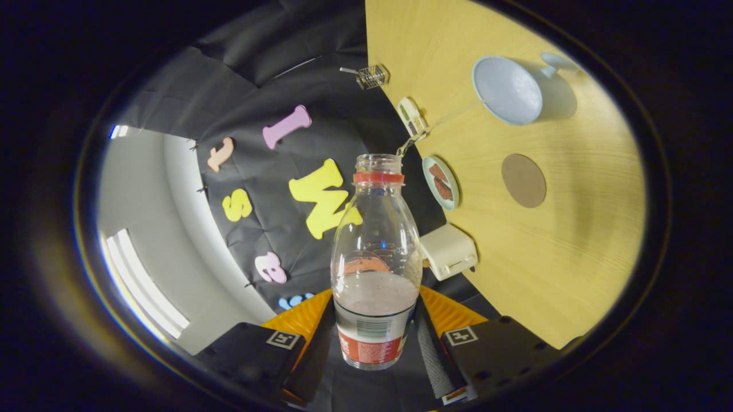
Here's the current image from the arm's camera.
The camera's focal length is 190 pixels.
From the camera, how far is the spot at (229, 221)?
104.4 cm or so.
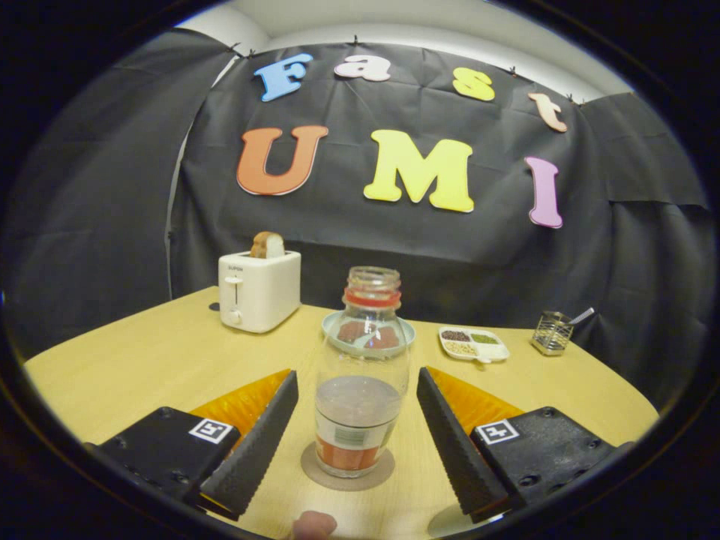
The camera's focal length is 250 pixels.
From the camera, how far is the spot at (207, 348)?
36.0 cm or so.
